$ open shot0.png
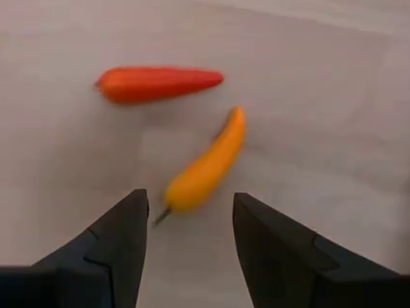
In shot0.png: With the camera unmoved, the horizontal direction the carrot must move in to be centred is right.
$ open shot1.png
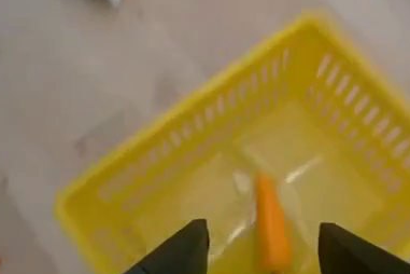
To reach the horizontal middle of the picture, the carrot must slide left.
